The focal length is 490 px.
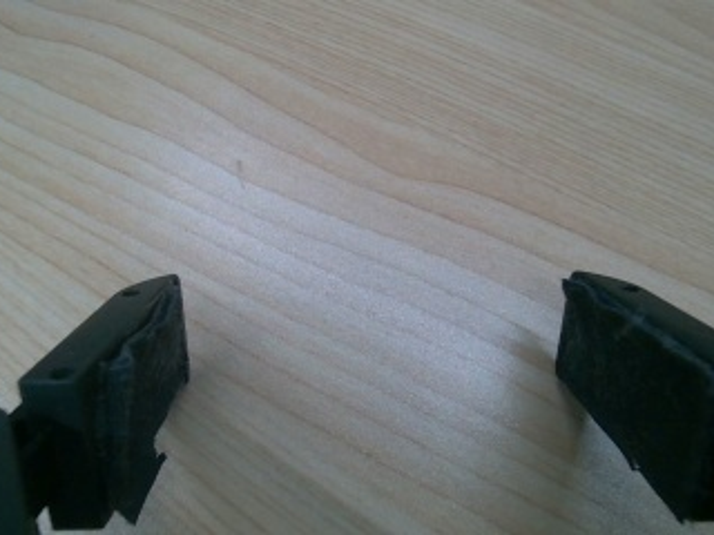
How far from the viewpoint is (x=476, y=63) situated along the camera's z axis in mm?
152

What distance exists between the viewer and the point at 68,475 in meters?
0.06

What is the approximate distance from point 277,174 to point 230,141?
0.02m

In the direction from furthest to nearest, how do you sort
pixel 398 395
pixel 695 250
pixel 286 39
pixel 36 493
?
1. pixel 286 39
2. pixel 695 250
3. pixel 398 395
4. pixel 36 493

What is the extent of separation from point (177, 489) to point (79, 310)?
1.80 inches

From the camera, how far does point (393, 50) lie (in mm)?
154

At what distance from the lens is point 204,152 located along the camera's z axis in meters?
0.13

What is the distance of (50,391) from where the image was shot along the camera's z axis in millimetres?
56

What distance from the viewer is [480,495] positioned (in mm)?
92

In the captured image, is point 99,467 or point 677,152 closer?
point 99,467

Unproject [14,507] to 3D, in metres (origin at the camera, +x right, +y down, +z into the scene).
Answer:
(-0.032, 0.023, 0.044)

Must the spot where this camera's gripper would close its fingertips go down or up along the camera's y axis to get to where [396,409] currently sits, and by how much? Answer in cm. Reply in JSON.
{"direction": "down", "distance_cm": 2.2}

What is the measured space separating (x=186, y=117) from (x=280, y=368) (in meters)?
0.08

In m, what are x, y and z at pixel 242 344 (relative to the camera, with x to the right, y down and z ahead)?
(-0.025, 0.017, 0.104)

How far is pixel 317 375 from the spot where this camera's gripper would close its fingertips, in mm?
23

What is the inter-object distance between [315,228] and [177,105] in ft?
0.19

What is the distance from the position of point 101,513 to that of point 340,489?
44 mm

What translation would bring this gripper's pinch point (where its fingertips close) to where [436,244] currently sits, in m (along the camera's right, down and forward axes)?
(0.016, -0.012, 0.006)

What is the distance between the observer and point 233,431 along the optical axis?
0.10 m

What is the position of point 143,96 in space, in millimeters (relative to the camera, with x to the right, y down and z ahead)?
(-63, -50, 139)

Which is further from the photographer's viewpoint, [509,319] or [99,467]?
[509,319]

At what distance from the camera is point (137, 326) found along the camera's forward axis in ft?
0.23

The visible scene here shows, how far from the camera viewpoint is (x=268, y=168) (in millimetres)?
128

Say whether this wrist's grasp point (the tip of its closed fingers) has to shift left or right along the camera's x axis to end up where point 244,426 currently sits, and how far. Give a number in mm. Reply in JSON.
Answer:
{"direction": "left", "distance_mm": 25}

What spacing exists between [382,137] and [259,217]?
0.138 ft

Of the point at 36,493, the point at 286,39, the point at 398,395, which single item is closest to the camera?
the point at 36,493

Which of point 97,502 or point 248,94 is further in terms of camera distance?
point 248,94
